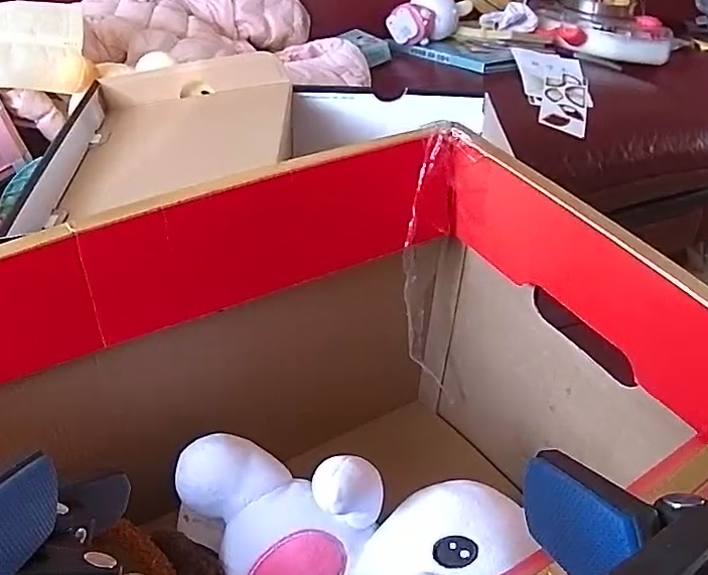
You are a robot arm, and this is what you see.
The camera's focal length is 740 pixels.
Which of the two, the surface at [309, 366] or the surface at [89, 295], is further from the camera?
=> surface at [309, 366]
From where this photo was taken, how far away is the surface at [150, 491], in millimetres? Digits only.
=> 444
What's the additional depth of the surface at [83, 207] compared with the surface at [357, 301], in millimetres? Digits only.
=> 183
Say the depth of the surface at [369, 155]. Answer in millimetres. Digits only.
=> 419
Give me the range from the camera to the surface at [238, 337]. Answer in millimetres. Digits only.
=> 428
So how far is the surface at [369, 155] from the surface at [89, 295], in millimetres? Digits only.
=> 171
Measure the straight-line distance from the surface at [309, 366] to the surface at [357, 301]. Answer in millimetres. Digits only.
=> 51
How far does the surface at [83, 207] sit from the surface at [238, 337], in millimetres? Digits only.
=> 298
